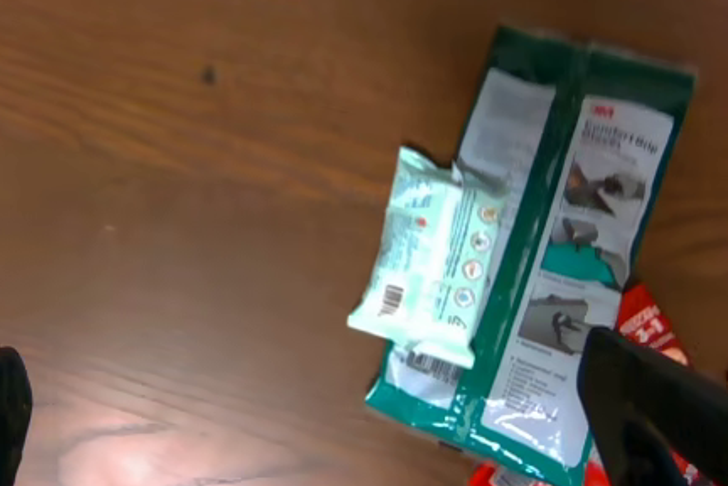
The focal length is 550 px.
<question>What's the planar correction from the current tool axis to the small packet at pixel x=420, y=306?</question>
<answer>3.3 inches right and 6.0 inches down.</answer>
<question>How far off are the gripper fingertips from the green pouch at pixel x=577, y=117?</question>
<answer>14.3 inches.</answer>
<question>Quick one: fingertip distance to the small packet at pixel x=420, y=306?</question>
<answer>11.2 inches.</answer>
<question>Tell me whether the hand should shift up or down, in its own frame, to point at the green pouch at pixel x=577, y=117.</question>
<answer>Down.</answer>
